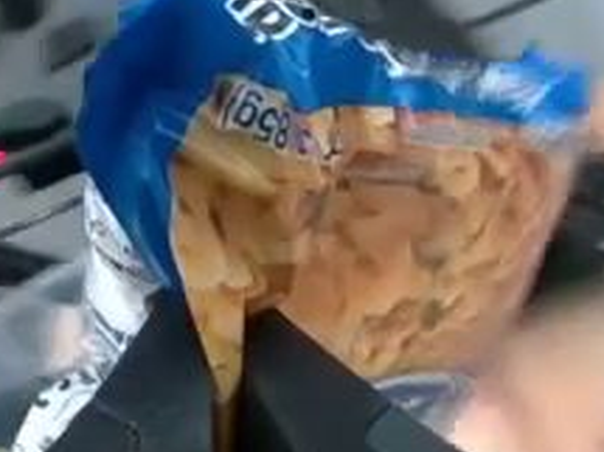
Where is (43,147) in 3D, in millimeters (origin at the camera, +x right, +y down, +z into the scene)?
(-262, -79, 896)

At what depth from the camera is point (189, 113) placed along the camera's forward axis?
0.098m

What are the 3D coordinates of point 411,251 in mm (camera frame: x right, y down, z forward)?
(13, 3, 116)

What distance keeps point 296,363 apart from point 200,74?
0.033 m

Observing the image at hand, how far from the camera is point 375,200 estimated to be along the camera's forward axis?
0.110 m

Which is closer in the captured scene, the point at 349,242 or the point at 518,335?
the point at 349,242

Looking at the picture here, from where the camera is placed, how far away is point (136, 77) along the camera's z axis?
0.098m

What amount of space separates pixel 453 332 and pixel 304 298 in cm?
2.6

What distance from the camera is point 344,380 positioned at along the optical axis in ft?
0.271

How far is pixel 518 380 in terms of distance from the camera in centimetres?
53.0

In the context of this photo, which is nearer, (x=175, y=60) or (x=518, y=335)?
(x=175, y=60)

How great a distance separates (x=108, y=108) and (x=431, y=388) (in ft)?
0.187

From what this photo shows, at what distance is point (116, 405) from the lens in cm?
7.4

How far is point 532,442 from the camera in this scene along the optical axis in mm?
496

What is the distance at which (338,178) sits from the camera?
0.106 metres

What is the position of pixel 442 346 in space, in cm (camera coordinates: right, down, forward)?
(1.7, 1.5, 12.3)

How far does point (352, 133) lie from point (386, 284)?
0.020m

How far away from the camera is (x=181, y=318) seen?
0.096 m

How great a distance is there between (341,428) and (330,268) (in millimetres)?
36

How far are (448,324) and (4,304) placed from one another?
0.447 m
